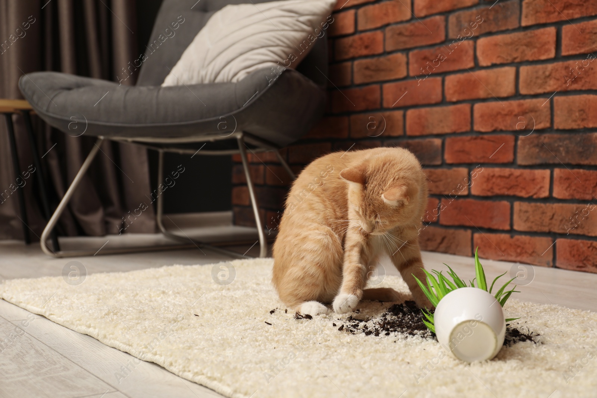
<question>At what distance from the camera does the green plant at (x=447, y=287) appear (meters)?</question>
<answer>1.29 m.</answer>
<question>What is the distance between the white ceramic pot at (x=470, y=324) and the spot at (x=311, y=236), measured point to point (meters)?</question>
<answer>Straight line: 0.35 m.</answer>
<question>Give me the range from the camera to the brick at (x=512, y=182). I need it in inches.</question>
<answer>Depth: 75 in.</answer>
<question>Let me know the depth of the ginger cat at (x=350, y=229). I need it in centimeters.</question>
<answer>It's roughly 134 cm from the lens.</answer>
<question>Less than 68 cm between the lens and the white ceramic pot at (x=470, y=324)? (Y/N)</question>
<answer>N</answer>
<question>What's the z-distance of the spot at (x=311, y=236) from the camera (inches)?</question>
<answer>Roughly 53 in.</answer>
